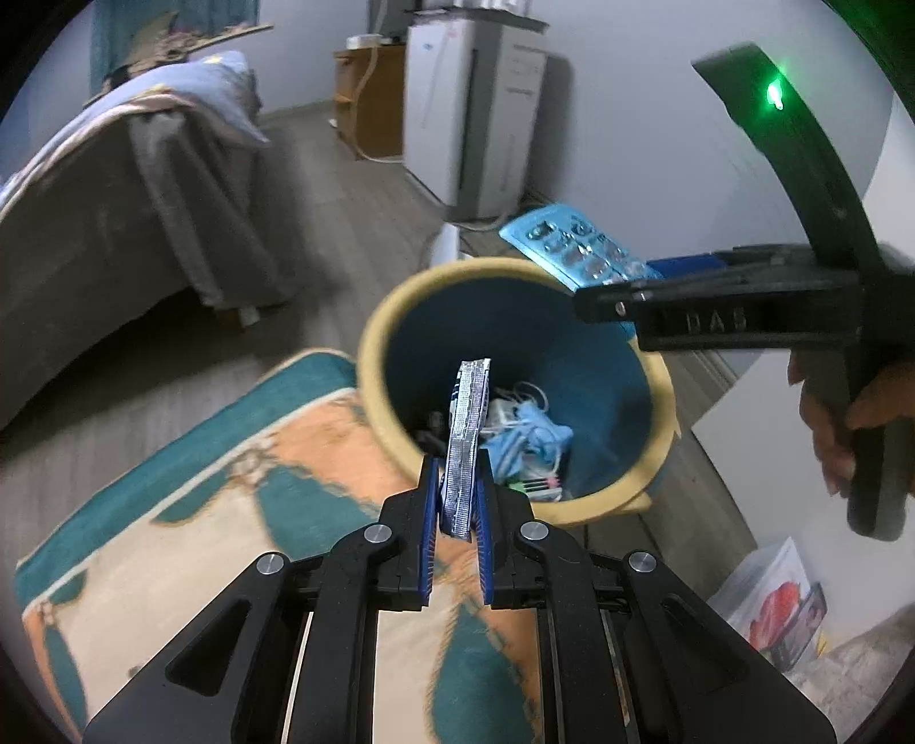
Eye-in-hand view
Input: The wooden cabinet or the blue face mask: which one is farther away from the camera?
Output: The wooden cabinet.
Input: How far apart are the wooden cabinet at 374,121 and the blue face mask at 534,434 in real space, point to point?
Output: 1327 millimetres.
